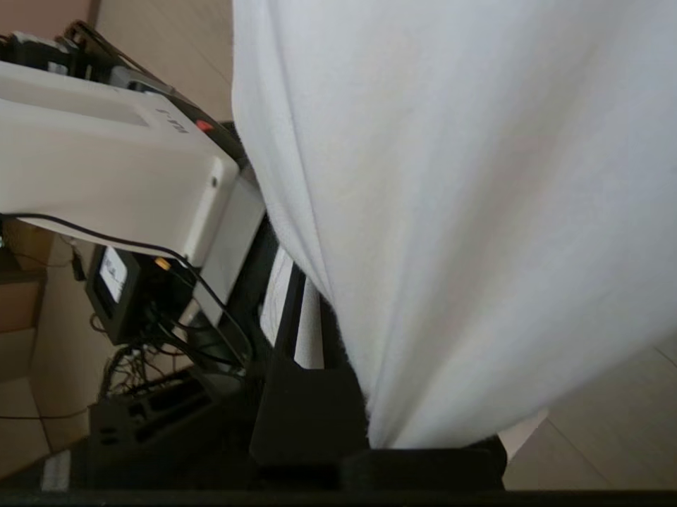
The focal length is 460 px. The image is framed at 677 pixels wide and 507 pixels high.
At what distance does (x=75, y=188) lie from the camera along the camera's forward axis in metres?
0.398

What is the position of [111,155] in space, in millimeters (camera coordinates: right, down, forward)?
(-209, -90, 404)

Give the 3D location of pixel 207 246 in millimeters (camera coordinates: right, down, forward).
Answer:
(-144, -7, 488)

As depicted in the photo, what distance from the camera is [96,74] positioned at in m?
0.658

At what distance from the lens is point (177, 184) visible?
453mm

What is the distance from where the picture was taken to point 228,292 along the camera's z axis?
45.8 centimetres

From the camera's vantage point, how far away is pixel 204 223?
1.563 feet

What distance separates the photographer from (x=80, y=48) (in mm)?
677

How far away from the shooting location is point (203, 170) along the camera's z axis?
466mm

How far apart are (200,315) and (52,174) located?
0.216 m

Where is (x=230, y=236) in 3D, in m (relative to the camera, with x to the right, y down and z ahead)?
(-0.113, -0.017, 0.464)

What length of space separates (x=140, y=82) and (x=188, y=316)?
0.318 metres

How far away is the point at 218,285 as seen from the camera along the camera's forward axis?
47.1 centimetres

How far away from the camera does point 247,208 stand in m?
0.446
